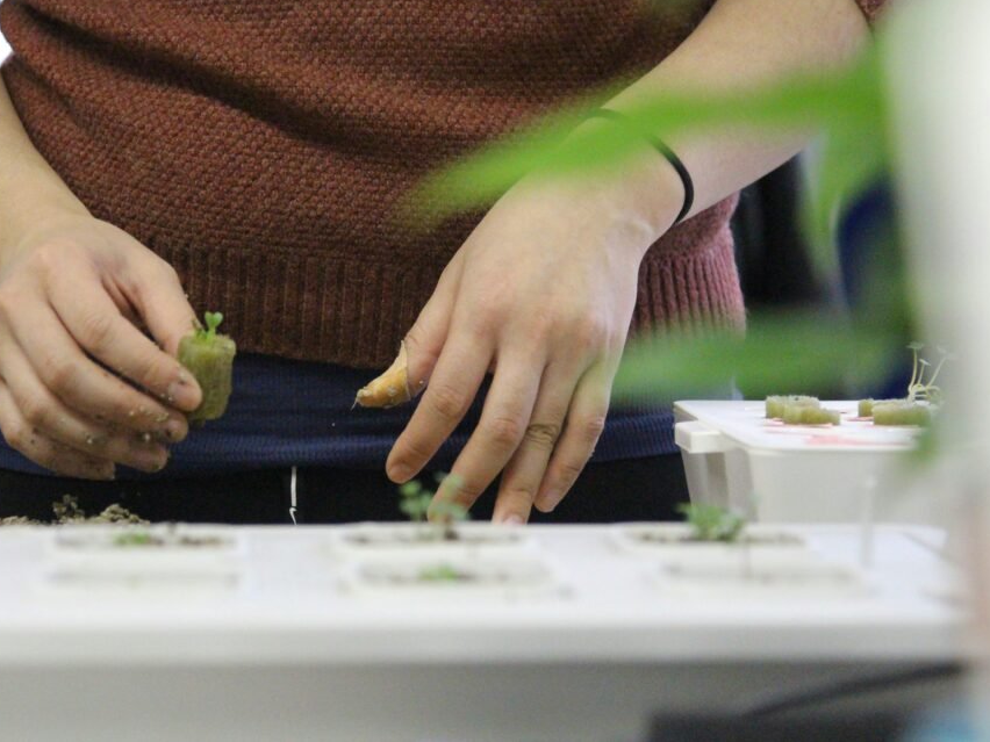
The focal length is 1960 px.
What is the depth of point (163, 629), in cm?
64.8
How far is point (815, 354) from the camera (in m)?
0.551
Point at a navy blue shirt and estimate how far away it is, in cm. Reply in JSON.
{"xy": [265, 413], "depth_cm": 105.1}
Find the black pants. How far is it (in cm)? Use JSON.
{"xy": [313, 497], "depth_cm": 105.1}
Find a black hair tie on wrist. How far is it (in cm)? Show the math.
Location: (665, 153)
Edges: (610, 108), (695, 197)
Size in pixels = sqrt((695 - 610)**2 + (197 - 108)**2) = 123 px
Real size ~ 5.8 cm
Distance from the camera = focal length * real size / size in pixels = 1960 * 5.8 / 123 = 92.4 cm
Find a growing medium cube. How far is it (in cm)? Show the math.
Location: (209, 366)
Edges: (207, 314), (212, 418)
Size in pixels = sqrt((212 - 207)**2 + (418 - 314)**2) = 104 px
Real size ~ 4.9 cm
Distance from the camera = focal length * real size / size in pixels = 1960 * 4.9 / 104 = 92.3 cm
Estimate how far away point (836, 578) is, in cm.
70.4
